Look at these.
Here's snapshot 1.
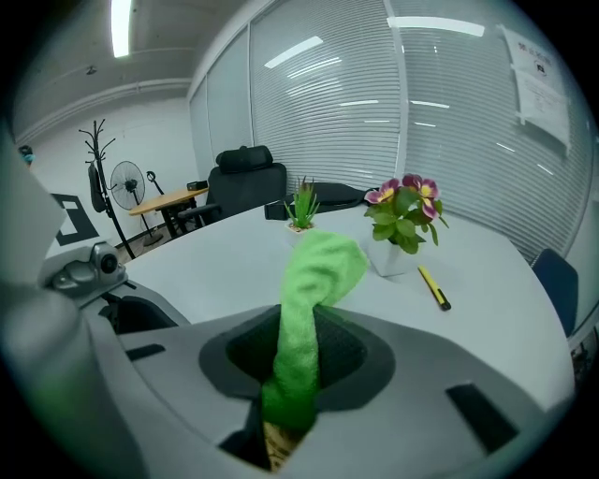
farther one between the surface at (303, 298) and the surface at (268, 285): the surface at (268, 285)
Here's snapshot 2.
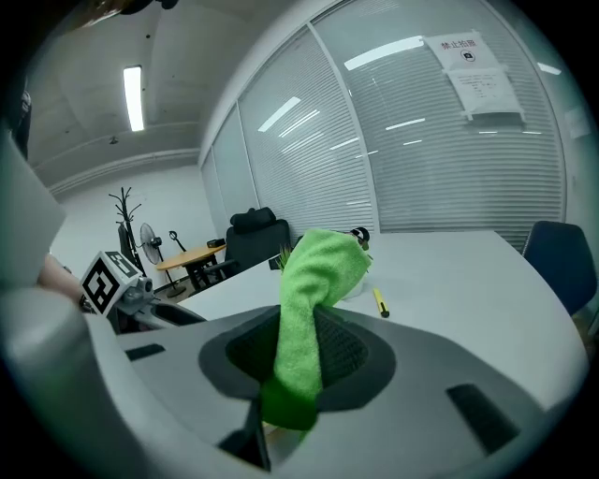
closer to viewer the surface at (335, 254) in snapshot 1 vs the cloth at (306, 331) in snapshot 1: the cloth at (306, 331) in snapshot 1
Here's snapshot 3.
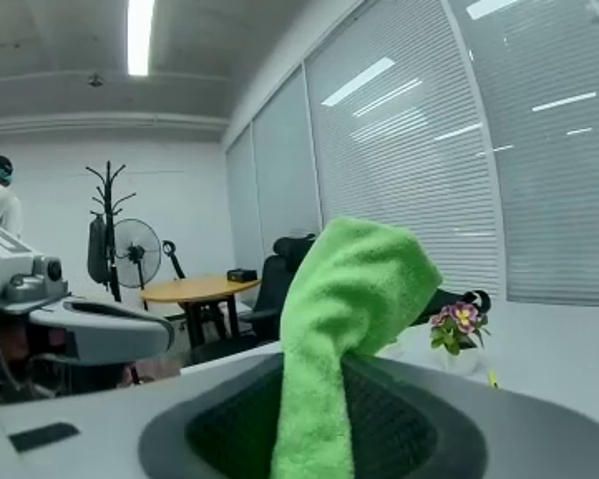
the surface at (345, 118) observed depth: 1.36 m
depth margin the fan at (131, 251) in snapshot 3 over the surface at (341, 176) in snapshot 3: 1.13 m
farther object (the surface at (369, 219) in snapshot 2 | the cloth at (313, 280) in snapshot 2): the surface at (369, 219) in snapshot 2
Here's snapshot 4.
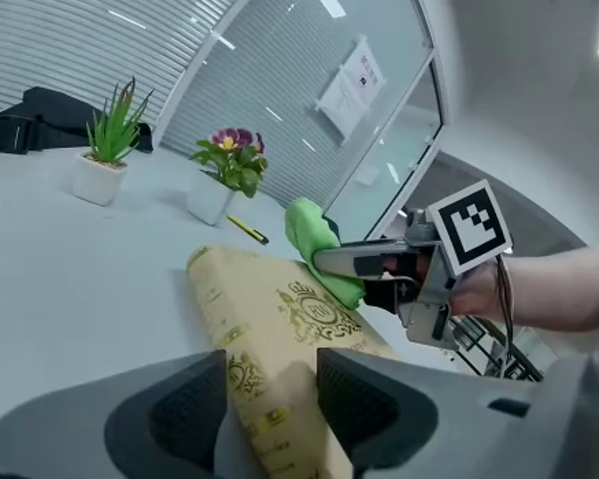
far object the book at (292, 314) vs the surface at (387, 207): the surface at (387, 207)
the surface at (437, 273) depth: 0.17 m
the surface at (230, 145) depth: 0.27 m
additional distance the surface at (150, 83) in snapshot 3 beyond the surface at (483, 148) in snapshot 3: 2.06 m
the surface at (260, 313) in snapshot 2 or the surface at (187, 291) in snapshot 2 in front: the surface at (260, 313) in snapshot 2
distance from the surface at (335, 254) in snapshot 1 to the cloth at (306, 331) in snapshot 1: 0.07 m
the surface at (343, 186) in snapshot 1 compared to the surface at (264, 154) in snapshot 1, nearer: the surface at (343, 186) in snapshot 1
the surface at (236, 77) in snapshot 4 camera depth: 0.64 m
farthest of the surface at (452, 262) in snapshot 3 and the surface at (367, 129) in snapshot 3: the surface at (367, 129) in snapshot 3
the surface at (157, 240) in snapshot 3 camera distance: 2.96 m
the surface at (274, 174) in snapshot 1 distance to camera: 0.90 m
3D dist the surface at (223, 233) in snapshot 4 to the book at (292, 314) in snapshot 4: 0.21 m
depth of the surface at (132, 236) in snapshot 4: 0.16 m
